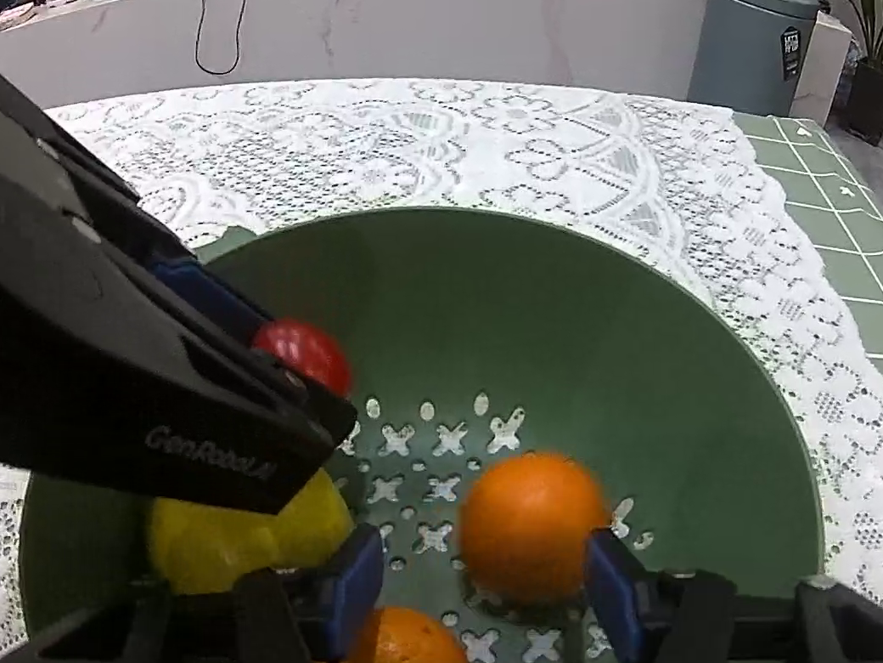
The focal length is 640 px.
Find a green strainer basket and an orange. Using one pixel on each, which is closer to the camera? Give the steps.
Green strainer basket: at (492, 337), depth ≈ 22.7 cm
Orange: at (530, 514), depth ≈ 16.2 cm
Compare the depths: 16.2 < 22.7
Closer to the camera: orange
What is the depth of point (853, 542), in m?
0.218
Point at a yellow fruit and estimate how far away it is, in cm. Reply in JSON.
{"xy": [199, 548], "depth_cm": 14.3}
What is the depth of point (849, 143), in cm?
143.8
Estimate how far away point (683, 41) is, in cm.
130.1
